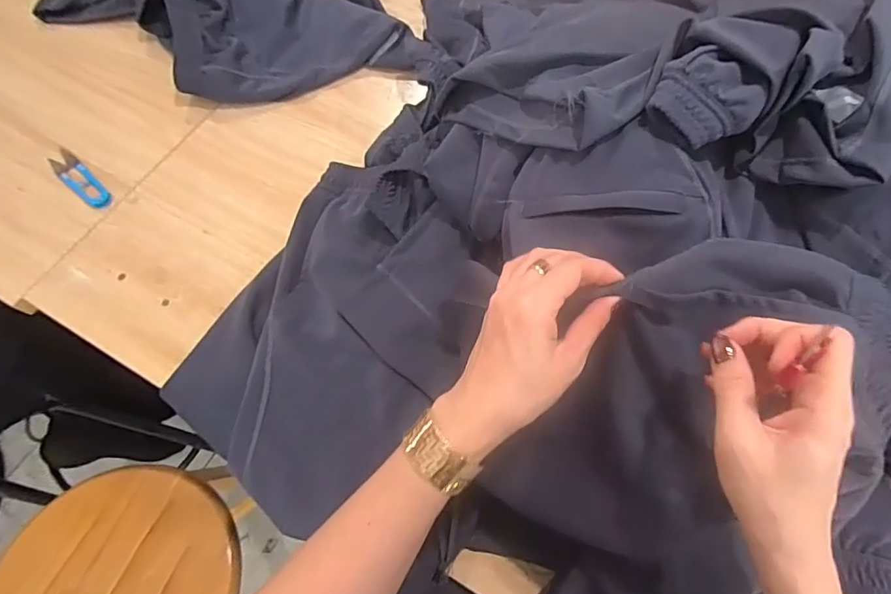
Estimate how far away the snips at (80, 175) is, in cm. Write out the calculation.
Edge pixels: (59, 155), (108, 207)
Physical size ≈ 9.0 cm
Size in pixels = √((108 - 59)² + (207 - 155)²) = 71 px
Focal length ≈ 520 px
Depth = focal length × physical size / size in pixels = 520 × 9.0 / 71 = 65.9 cm
